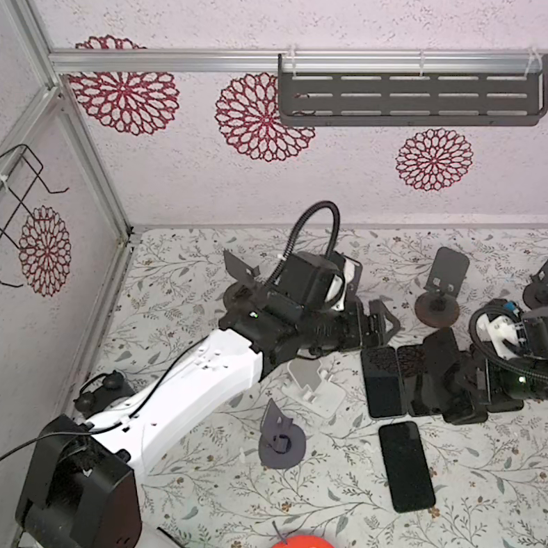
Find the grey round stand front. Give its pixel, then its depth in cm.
(282, 442), 84.9 cm
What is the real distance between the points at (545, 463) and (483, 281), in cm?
40.5
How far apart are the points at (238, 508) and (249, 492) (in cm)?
2.9
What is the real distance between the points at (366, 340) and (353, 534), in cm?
33.1
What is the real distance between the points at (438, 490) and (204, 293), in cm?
61.7
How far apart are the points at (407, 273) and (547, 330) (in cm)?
53.0
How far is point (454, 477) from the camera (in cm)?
86.0
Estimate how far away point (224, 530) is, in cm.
81.6
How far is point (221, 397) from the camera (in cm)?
54.1
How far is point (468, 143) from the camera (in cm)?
111.9
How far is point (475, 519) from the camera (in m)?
0.827
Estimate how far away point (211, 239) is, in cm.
122.4
